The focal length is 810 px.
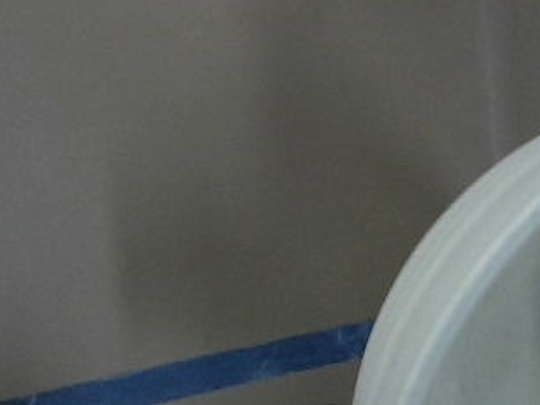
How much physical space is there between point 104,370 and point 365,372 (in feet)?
0.252

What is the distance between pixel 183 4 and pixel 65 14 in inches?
1.13

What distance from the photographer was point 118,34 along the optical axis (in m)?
0.199

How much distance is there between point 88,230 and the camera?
0.204 metres

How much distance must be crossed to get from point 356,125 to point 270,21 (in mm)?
36

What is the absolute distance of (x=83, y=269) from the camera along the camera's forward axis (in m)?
0.204

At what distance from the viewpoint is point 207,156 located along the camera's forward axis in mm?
208

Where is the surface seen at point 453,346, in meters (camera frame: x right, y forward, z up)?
(0.044, 0.196, -0.034)

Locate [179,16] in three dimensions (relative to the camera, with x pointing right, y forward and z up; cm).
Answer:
(-2.3, 20.2, 4.7)

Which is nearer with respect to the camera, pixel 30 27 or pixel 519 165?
pixel 519 165

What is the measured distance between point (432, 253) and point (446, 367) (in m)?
0.043

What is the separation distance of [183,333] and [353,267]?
4.8cm

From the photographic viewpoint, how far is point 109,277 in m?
0.206

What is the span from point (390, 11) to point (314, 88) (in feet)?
0.096

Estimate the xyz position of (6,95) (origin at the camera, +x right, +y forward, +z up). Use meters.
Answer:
(-0.063, 0.195, 0.026)

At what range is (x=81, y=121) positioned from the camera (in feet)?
0.656

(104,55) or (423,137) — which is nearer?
(104,55)

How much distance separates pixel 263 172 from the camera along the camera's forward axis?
212 mm

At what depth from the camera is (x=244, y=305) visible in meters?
0.215

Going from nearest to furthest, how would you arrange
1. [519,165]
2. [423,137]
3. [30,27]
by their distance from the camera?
[519,165], [30,27], [423,137]

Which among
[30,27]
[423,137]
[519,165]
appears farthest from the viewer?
[423,137]

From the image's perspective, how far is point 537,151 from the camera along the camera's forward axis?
0.588ft

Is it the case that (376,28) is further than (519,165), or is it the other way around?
(376,28)
